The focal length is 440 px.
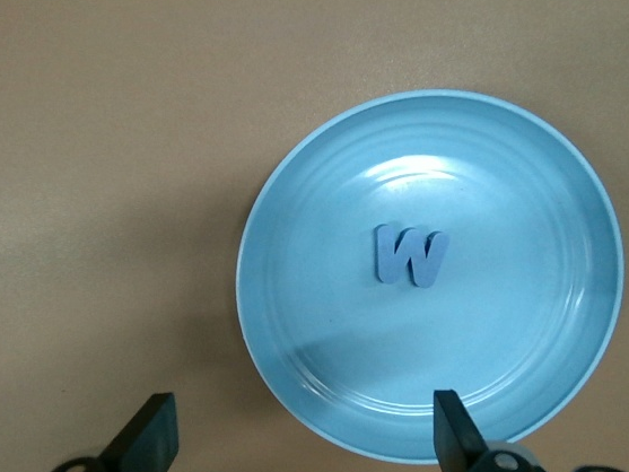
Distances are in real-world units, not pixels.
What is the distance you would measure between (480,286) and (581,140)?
0.313 ft

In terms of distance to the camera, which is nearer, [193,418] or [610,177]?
[610,177]

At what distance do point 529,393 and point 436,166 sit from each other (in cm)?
13.5

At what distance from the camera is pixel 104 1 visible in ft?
0.743

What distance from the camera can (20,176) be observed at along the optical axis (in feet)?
0.796

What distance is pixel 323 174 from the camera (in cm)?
22.5

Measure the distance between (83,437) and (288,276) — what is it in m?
0.163

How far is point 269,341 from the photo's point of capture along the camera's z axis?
0.769 ft

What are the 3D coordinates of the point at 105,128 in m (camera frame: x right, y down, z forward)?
(-0.111, -0.057, 0.237)

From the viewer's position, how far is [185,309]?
0.825ft

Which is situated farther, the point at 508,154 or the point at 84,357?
the point at 84,357

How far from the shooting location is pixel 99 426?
0.265 metres

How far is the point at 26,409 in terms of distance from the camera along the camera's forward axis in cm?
26.5

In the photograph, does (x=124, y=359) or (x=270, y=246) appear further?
(x=124, y=359)

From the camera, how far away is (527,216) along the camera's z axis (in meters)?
0.228

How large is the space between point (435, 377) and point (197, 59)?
217 millimetres

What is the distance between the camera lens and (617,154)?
0.228 m

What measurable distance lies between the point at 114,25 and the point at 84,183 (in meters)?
0.084

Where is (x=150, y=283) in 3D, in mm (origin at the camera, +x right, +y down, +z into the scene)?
(-92, 27, 250)

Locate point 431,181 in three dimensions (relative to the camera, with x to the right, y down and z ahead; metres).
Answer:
(0.062, -0.029, 0.229)

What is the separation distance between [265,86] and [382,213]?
9.1 cm
